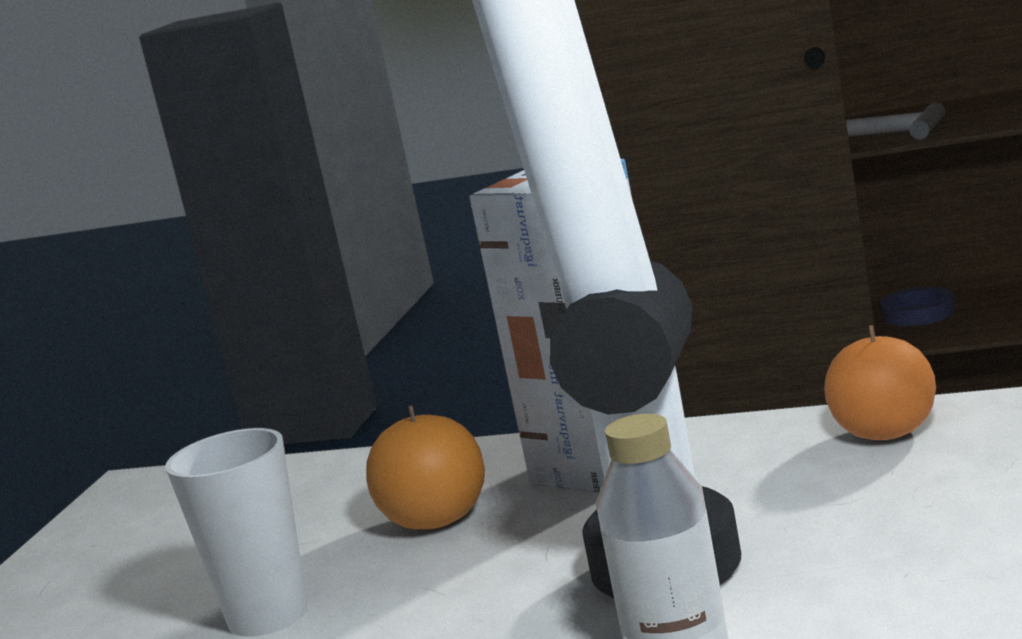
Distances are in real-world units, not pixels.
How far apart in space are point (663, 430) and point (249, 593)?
10.84 inches

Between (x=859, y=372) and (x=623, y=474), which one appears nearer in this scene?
(x=623, y=474)

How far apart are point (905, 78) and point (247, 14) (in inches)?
51.45

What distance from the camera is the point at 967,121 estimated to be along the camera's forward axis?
2.292 meters

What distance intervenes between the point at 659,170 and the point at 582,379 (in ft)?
4.896

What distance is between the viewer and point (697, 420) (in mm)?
1092

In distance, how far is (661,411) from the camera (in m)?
0.840

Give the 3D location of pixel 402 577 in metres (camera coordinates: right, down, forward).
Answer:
(-0.064, 0.151, 0.948)

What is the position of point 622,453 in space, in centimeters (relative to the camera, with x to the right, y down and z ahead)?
(5.3, 6.3, 76.6)

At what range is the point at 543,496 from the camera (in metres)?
1.021

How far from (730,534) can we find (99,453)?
2927mm

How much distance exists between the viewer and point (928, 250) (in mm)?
2529

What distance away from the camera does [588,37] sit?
7.371 ft

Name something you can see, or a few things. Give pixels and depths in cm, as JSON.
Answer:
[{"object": "cup", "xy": [243, 526], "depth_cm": 88.7}]

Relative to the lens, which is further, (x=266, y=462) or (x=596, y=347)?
(x=266, y=462)

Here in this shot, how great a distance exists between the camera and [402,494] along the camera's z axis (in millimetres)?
974

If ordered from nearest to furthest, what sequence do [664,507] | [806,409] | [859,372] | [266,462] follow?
[664,507] < [266,462] < [859,372] < [806,409]

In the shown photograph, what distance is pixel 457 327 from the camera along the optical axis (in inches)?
156.39
